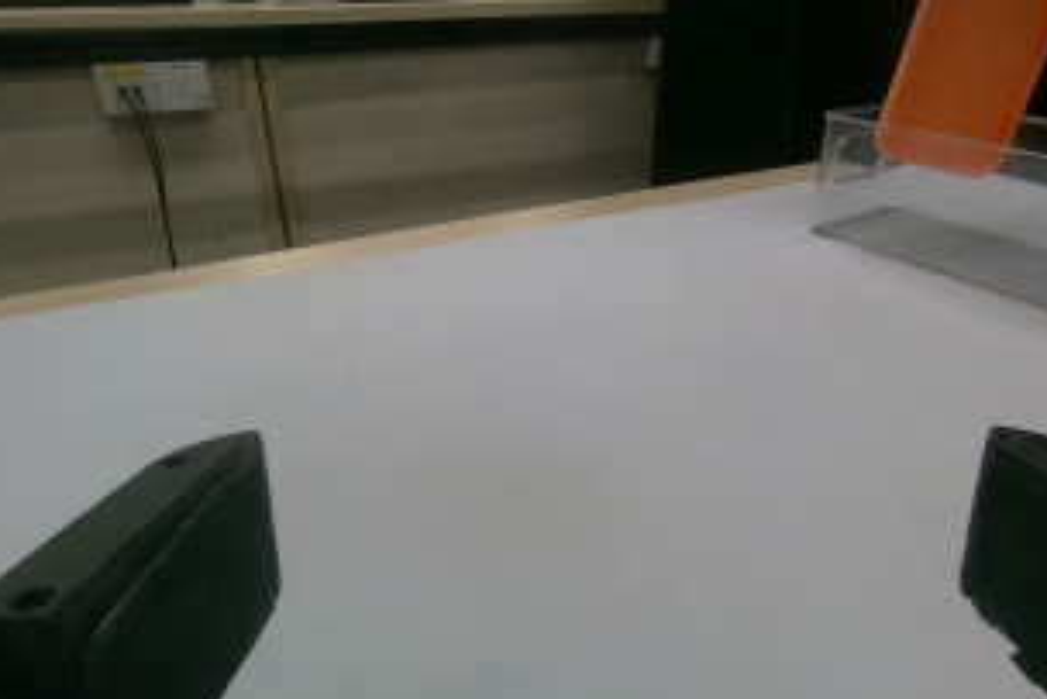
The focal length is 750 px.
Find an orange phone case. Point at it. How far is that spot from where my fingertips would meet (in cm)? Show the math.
Where the fingertips would meet: at (609, 463), depth ~ 11.4 cm
Orange phone case: at (976, 46), depth ~ 41.0 cm
Ahead = object depth - fingertip depth = 41.0 - 11.4 = 29.6 cm
Right of the fingertips ~ 22.8 cm
Down from the fingertips ~ -21.1 cm
Total distance = sqrt(ahead**2 + right**2 + down**2) = sqrt(29.6**2 + 22.8**2 + (-21.1)**2) = 42.9 cm
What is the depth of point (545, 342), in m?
0.346
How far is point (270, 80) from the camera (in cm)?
135.4
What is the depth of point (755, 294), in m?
0.398
